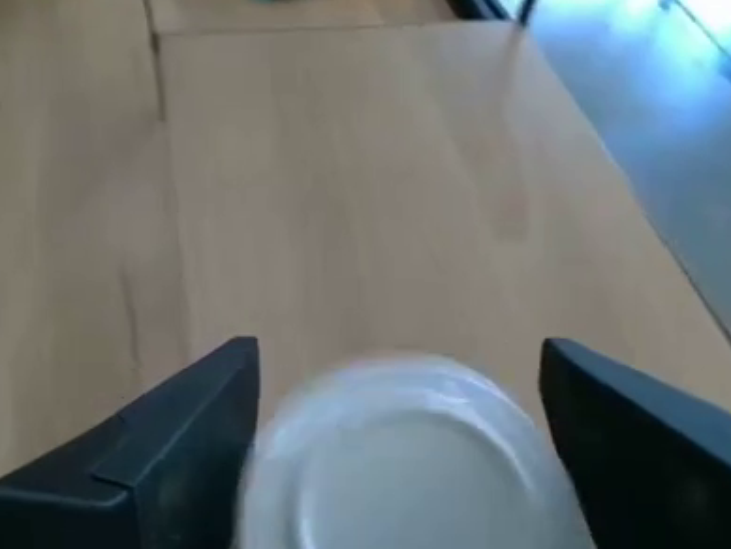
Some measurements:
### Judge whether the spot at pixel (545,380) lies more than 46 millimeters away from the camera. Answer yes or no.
Yes.

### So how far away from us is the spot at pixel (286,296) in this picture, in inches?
About 9 inches.

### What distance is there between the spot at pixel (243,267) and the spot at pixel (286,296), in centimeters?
About 2 centimeters.

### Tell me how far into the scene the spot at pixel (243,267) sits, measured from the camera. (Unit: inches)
About 9 inches.

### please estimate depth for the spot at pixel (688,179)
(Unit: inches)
About 62 inches.

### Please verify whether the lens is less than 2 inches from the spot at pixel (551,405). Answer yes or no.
No.

